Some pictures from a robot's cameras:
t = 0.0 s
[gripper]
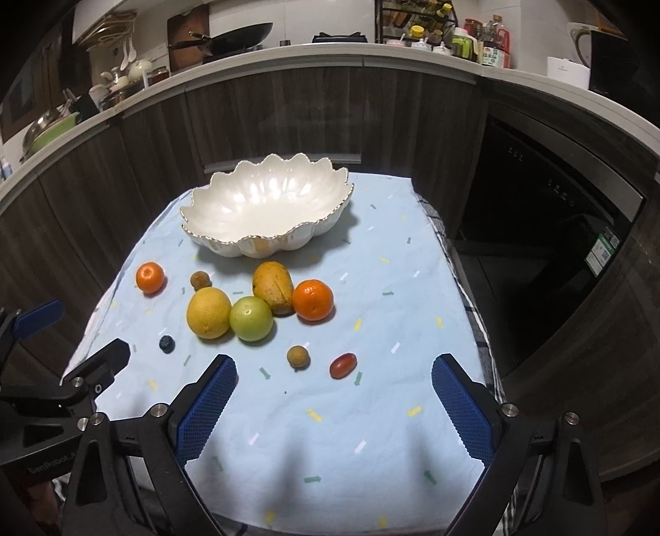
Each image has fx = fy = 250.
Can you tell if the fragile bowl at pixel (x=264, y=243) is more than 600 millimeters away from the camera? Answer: No
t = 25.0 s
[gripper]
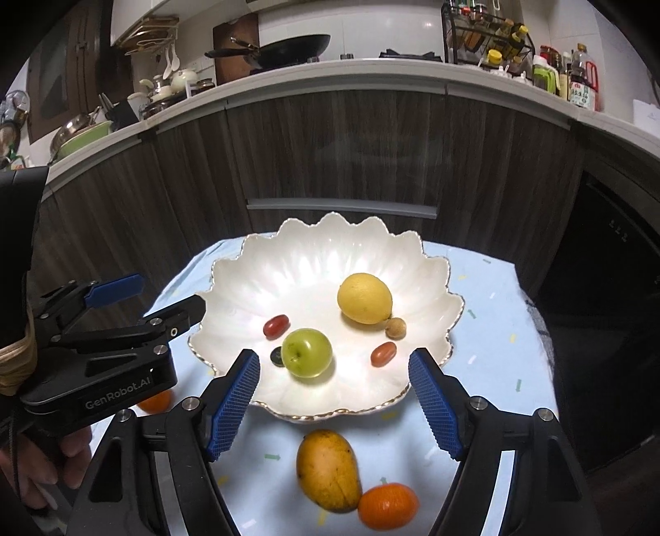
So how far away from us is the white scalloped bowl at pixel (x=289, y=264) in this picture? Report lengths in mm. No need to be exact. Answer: Maybe 352 millimeters.
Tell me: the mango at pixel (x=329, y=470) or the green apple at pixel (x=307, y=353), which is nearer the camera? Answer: The mango is the nearer one.
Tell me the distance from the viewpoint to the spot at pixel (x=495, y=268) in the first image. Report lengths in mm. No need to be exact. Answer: Looks like 674 millimeters.
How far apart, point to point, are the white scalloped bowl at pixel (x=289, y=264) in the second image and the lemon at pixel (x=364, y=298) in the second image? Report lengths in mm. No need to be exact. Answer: About 137 millimeters, straight-line.
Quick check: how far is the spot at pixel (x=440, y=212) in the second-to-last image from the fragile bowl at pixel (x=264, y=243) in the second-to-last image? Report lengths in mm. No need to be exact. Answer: Approximately 810 millimeters.
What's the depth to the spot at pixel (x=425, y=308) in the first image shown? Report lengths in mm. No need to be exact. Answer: Its depth is about 287 millimeters.
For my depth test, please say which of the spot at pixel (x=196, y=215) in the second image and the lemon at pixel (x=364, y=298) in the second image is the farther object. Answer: The spot at pixel (x=196, y=215) in the second image is deeper.
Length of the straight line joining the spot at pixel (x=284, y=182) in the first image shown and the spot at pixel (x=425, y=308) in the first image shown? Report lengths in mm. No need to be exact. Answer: Just about 360 millimeters.
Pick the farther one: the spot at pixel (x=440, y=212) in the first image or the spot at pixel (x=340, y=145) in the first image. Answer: I'd go with the spot at pixel (x=440, y=212) in the first image.
